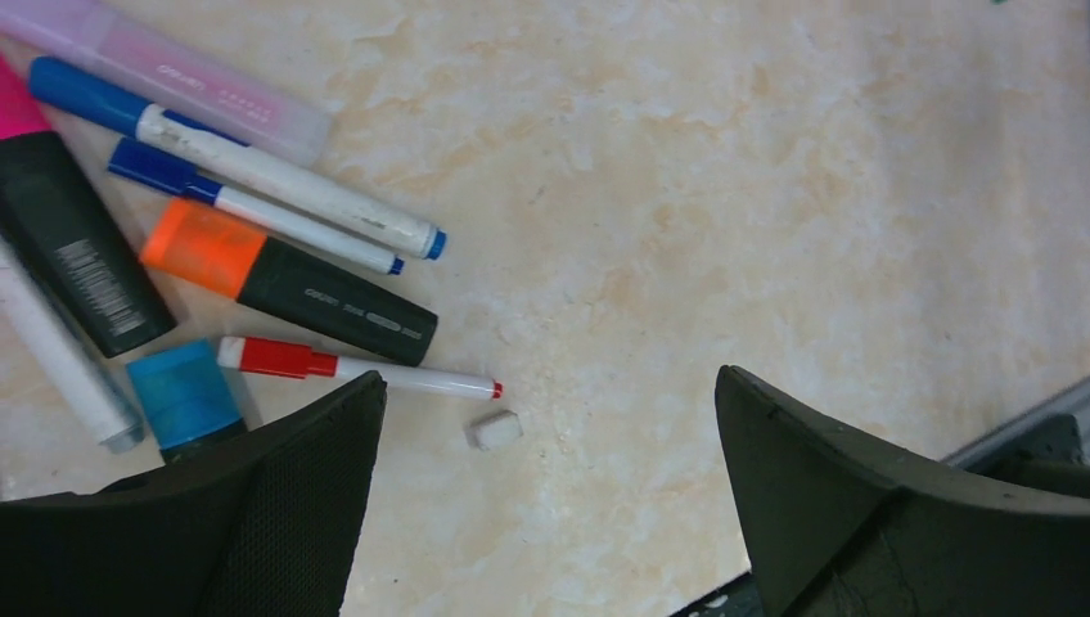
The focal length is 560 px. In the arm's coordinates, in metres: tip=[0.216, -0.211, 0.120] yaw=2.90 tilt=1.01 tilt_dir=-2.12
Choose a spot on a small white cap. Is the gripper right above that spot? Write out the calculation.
Small white cap: pixel (494, 431)
Spot straight below the gripper: (452, 368)
Offset right in the picture ≈ 0.019 m
Offset up in the picture ≈ -0.028 m
Picture right, in the arm's axes = (cos(yaw), sin(yaw)) = (cos(2.90), sin(2.90)) = (-0.971, 0.239)
Picture up, in the arm's axes = (-sin(yaw), cos(yaw)) = (-0.239, -0.971)
Move = offset right × picture right + offset up × picture up = 0.019 × (-0.971, 0.239) + (-0.028) × (-0.239, -0.971) = (-0.012, 0.032) m
Goal = tip + move = (0.216, -0.211) + (-0.012, 0.032) = (0.204, -0.179) m
Distance to move = √((-0.012)² + 0.032²) = 0.034 m
Lined up (within 0.02 m)? 0.034 ≥ 0.02, so no
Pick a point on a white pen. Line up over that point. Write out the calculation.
White pen: pixel (251, 354)
Spot straight below the gripper: (452, 368)
Offset right in the picture ≈ -0.077 m
Offset up in the picture ≈ 0.006 m
Picture right, in the arm's axes = (cos(yaw), sin(yaw)) = (cos(2.90), sin(2.90)) = (-0.971, 0.239)
Picture up, in the arm's axes = (-sin(yaw), cos(yaw)) = (-0.239, -0.971)
Move = offset right × picture right + offset up × picture up = -0.077 × (-0.971, 0.239) + 0.006 × (-0.239, -0.971) = (0.073, -0.024) m
Goal = tip + move = (0.216, -0.211) + (0.073, -0.024) = (0.289, -0.235) m
Distance to move = √(0.073² + (-0.024)²) = 0.077 m
Lined up before the move (within 0.02 m)? 0.077 ≥ 0.02, so no
